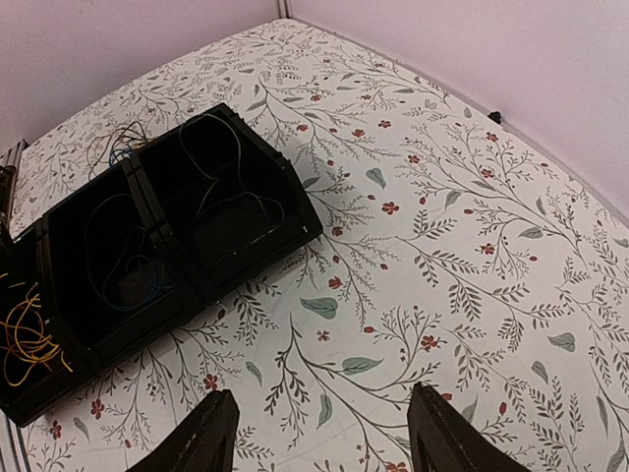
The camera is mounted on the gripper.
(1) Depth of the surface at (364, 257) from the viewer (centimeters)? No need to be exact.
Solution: Somewhere near 31 cm.
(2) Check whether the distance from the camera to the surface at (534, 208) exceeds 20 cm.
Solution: yes
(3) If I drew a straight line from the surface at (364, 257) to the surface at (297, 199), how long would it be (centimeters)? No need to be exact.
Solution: I'd say 8 cm.
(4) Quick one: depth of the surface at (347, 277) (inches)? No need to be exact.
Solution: About 12 in.
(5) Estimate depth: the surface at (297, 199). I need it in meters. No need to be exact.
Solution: 0.28 m, roughly.
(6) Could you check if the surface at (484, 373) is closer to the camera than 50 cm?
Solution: yes
